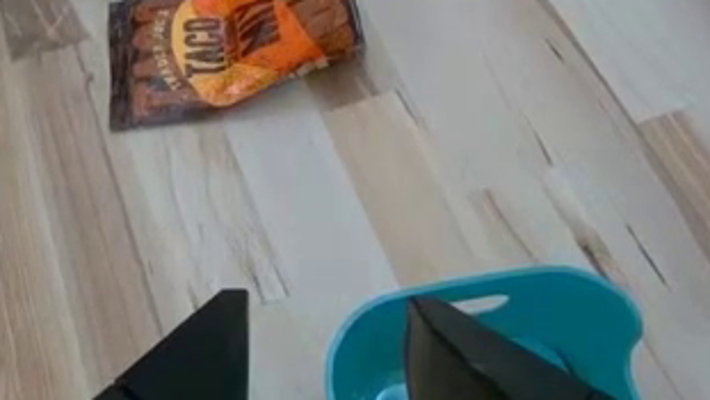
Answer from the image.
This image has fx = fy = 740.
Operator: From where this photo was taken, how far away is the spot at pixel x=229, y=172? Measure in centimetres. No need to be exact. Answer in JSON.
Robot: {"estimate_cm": 33}
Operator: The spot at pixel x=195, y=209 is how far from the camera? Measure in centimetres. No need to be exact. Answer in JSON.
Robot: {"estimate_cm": 32}
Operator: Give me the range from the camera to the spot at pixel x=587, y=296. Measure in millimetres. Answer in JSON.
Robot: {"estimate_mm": 255}
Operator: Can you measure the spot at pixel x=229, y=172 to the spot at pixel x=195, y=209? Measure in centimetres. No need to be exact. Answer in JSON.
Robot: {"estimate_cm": 2}
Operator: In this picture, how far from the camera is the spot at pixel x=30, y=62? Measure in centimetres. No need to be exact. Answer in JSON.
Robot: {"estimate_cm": 35}
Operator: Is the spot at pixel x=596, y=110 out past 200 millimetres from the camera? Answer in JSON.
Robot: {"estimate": true}
